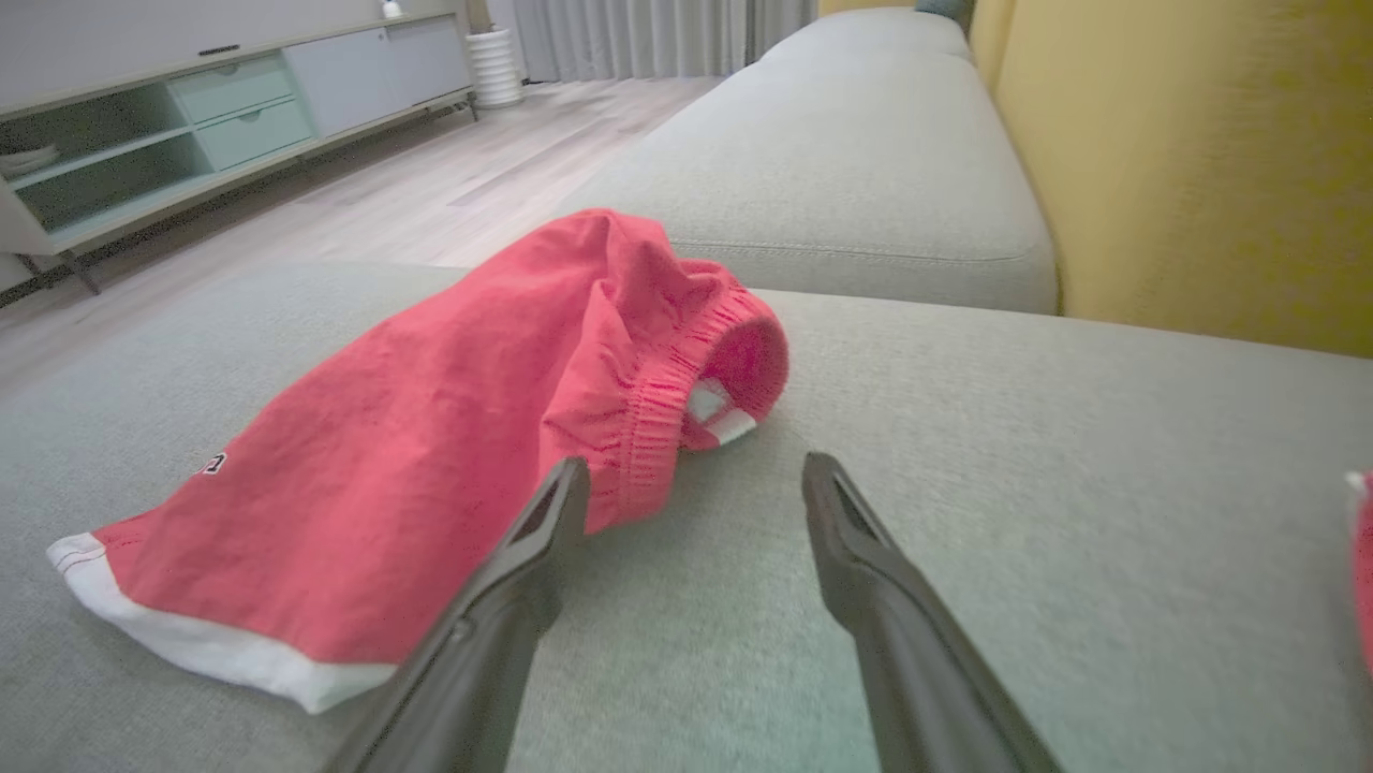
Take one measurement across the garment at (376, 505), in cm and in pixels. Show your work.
True size ≈ 25.6 cm
Opposite edges: (149, 647), (736, 281)
Size in pixels = √((736 − 149)² + (647 − 281)²) = 692 px
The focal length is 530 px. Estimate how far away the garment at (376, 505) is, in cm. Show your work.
Depth = focal length × true size ÷ size in pixels = 530 × 25.6 ÷ 692 = 19.6 cm
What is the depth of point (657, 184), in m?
0.602
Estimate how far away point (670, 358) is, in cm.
17.9
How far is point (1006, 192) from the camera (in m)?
0.546
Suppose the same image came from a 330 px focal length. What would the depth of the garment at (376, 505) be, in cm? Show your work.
Depth = focal length × true size ÷ size in pixels = 330 × 25.6 ÷ 692 = 12.2 cm
